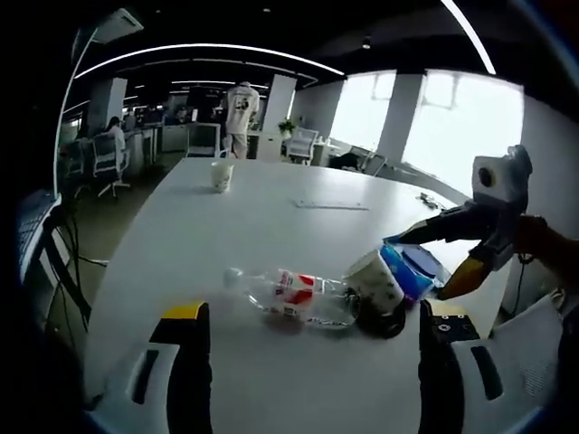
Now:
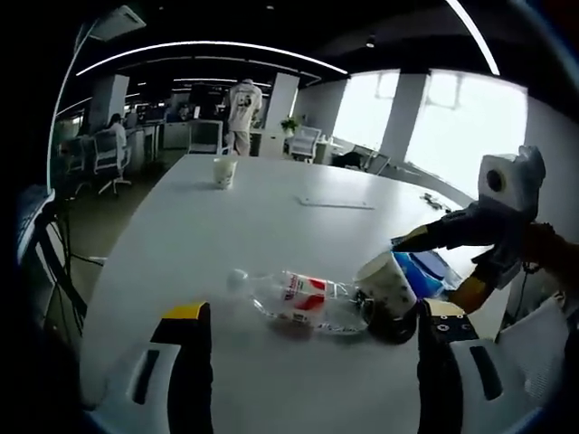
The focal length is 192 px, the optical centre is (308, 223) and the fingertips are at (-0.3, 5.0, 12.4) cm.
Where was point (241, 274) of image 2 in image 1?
[236, 271]
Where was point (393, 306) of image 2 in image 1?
[379, 302]
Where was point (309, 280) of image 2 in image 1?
[299, 276]
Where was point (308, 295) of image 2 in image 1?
[296, 290]
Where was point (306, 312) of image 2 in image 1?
[295, 306]
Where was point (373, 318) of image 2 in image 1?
[360, 313]
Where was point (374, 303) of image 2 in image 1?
[360, 298]
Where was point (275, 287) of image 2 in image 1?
[267, 282]
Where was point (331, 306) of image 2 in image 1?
[320, 301]
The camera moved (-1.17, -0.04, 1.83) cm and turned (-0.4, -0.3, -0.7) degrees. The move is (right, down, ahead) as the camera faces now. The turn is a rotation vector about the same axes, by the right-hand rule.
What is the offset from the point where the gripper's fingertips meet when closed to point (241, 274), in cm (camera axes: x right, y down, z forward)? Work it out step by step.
Match in image 1: (236, 271)
Lens distortion: small
Without the rotation = (236, 271) rotated by (0.4, 0.3, 0.7) degrees = (237, 269)
Parallax in y = 269 - 274 = -5 px, too small to triangulate
Depth: about 21.2 cm
Right of the camera: about -8.0 cm
Down from the camera: about 6.0 cm
From the fingertips = (right, down, depth) - fingertips = (-8.0, 6.0, 21.2) - (-0.3, 5.0, 12.4) = (-7.7, 1.0, 8.8) cm
Between the fingers? no
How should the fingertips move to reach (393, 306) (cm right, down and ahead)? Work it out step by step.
Match in image 1: (379, 302)
Lens distortion: too large to triangulate
Depth: about 21.8 cm
Right of the camera: about 11.1 cm
Down from the camera: about 10.9 cm
From the fingertips = (right, down, depth) - fingertips = (11.1, 10.9, 21.8) - (-0.3, 5.0, 12.4) = (11.4, 5.9, 9.4) cm
Between the fingers? no
